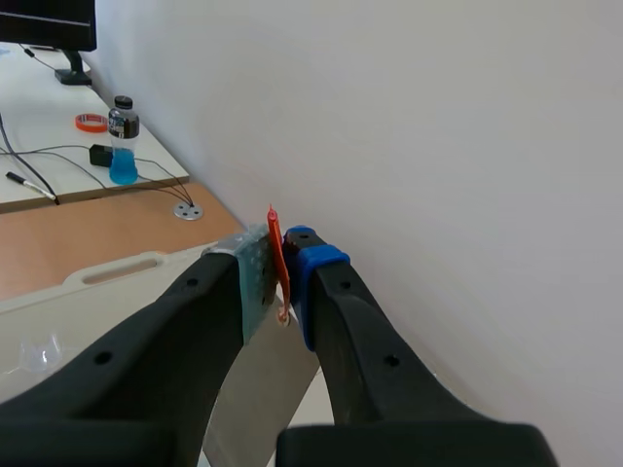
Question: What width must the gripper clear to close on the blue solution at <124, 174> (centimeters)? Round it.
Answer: Best guess: 6cm.

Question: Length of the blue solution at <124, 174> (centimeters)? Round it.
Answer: I'd put the blue solution at <124, 174> at 9cm.

